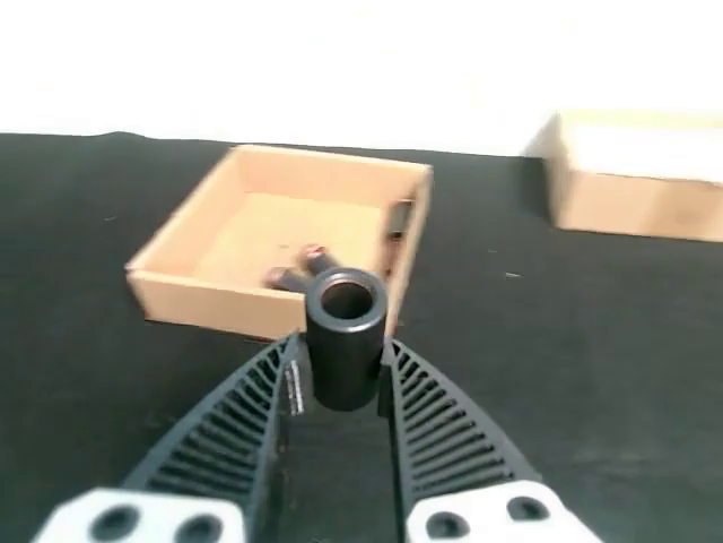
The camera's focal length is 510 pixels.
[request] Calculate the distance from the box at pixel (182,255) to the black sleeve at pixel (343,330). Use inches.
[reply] Close to 10.5 inches.
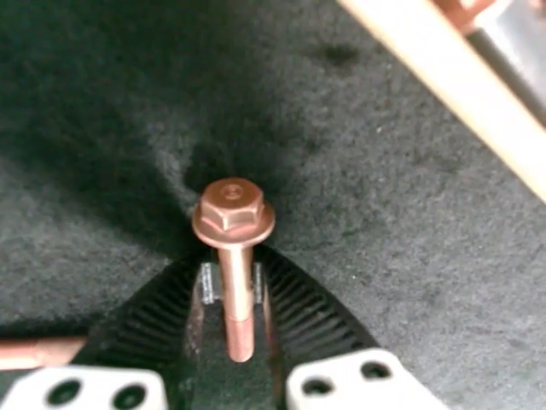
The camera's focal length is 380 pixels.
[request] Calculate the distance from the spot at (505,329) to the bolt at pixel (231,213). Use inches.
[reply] Close to 5.4 inches.
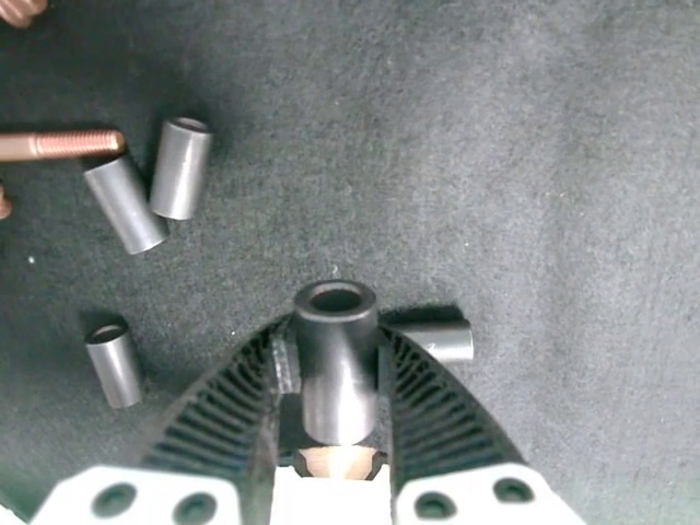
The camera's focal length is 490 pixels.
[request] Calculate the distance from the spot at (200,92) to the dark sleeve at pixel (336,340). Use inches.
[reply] Close to 4.6 inches.
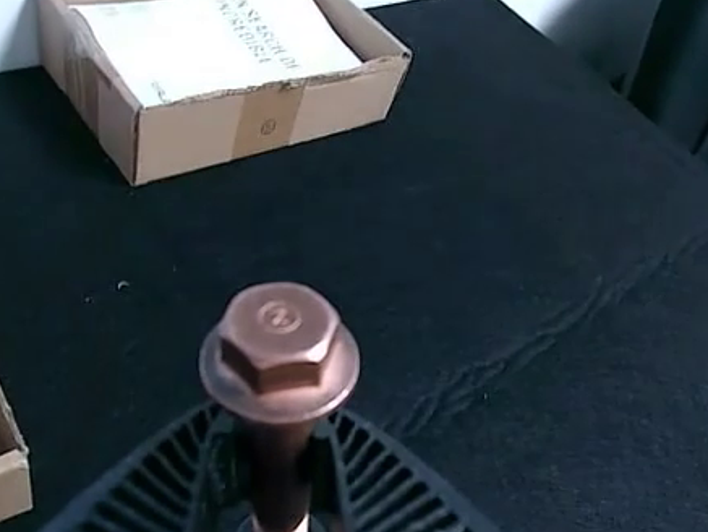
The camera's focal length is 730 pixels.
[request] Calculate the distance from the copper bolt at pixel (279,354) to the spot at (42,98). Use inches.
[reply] Close to 14.4 inches.
